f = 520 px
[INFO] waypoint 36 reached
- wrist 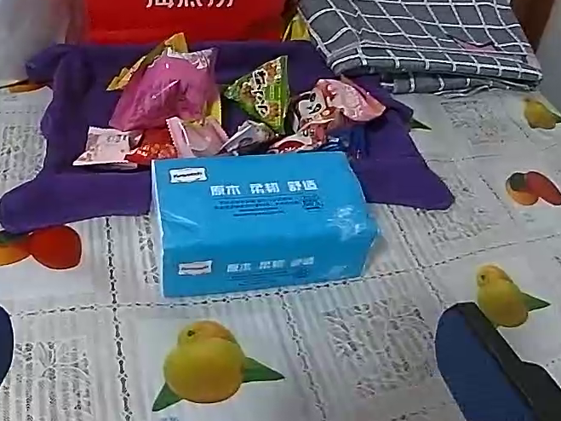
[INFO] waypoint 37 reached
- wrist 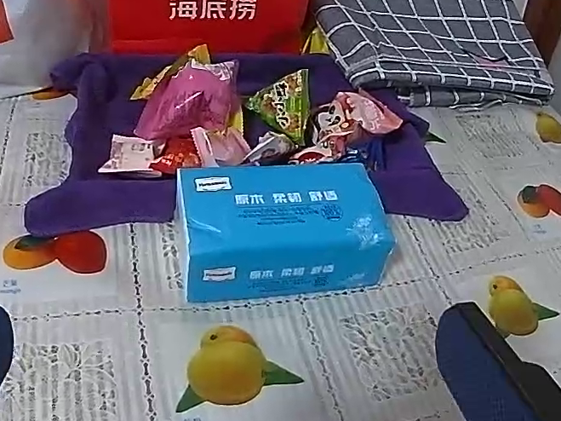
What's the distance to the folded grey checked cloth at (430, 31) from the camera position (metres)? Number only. 0.645
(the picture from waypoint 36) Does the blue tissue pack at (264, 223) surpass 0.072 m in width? yes
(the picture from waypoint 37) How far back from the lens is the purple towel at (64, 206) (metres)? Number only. 0.413
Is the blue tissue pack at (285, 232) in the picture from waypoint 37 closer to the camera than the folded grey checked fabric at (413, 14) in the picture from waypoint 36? yes
